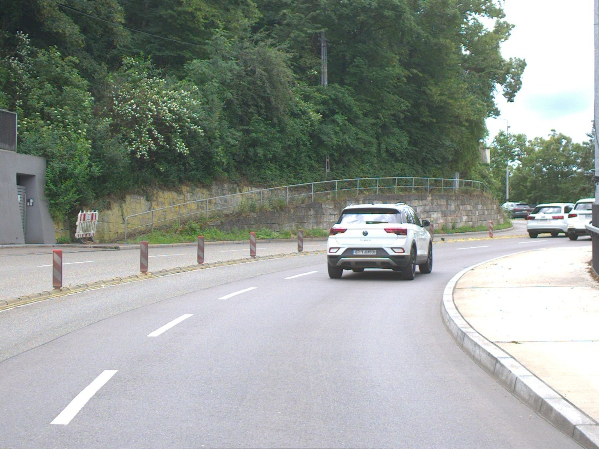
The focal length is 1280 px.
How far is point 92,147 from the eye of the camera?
41747mm

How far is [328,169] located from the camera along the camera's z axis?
192 feet

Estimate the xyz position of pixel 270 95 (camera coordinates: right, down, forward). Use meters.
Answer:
(-1.23, -5.33, 53.50)

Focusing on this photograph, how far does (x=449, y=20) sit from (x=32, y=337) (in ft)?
187

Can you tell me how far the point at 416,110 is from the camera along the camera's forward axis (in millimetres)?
65481

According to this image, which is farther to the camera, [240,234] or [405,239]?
[240,234]

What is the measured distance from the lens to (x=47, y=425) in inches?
354

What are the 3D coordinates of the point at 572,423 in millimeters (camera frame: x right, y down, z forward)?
(1934, 1401, 9108)

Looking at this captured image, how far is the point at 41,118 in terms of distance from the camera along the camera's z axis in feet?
141

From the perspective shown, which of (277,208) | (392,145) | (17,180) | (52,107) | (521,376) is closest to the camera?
(521,376)

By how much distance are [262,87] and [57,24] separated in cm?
1053

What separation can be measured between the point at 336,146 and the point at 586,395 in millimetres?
48266

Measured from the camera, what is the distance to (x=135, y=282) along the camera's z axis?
79.1ft

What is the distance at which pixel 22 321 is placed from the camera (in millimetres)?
16241

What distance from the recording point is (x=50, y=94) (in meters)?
43.4

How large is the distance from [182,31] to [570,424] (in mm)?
46026

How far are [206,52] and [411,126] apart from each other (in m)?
14.2

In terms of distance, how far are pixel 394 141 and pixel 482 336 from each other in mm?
49753

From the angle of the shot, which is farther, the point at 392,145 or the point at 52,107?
the point at 392,145

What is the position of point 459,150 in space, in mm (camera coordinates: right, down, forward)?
(8368, -3854, 67121)

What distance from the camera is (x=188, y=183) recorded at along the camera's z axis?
49.5 meters

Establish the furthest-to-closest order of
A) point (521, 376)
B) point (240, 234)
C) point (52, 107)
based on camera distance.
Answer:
point (240, 234), point (52, 107), point (521, 376)

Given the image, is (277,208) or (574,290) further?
(277,208)
